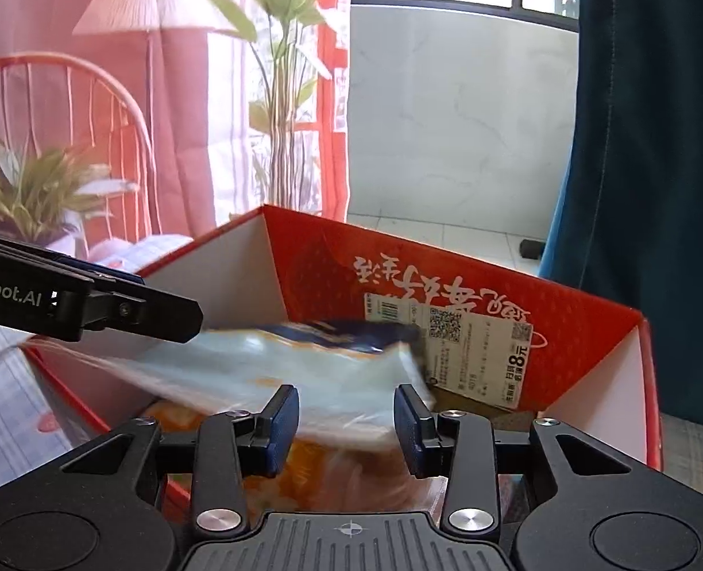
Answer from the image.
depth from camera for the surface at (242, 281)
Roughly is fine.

0.34 meters.

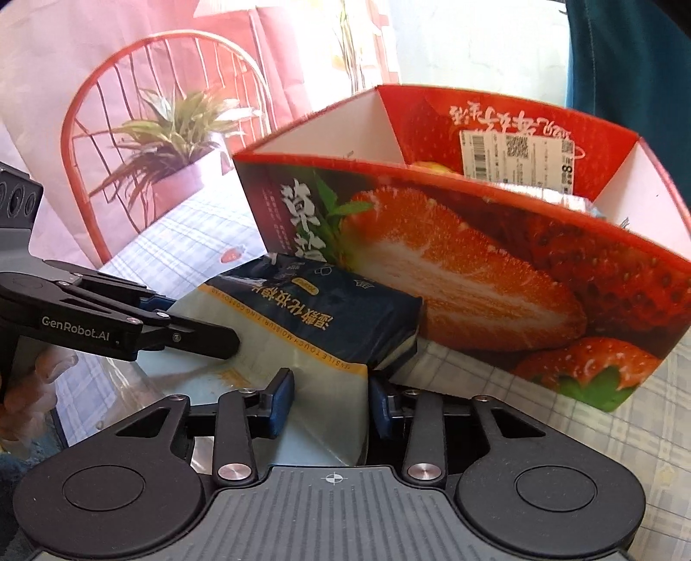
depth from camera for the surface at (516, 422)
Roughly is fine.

0.07 meters.

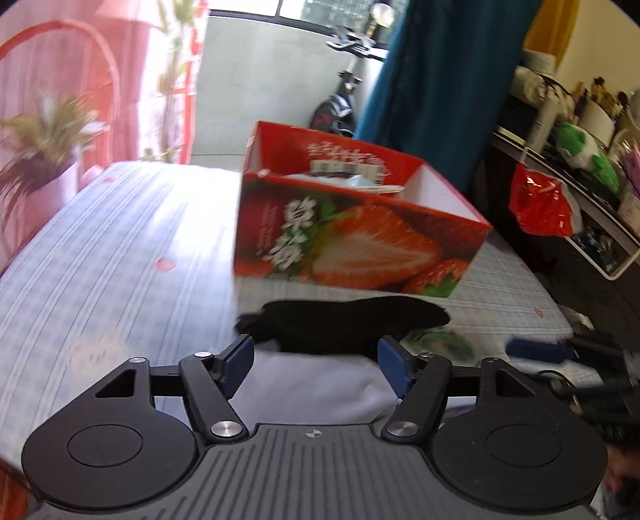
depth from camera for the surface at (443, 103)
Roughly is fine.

0.52 meters.

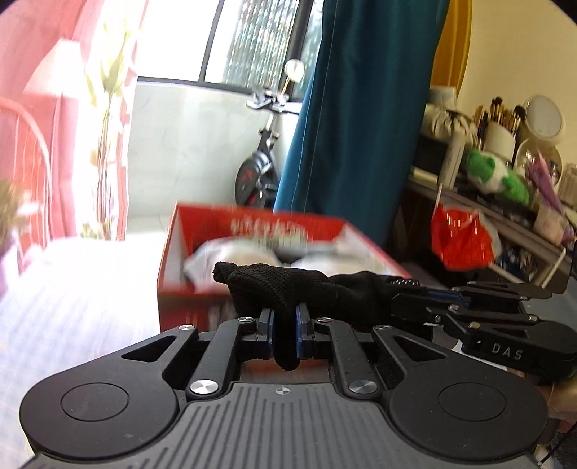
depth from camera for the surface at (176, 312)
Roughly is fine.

0.23 meters.

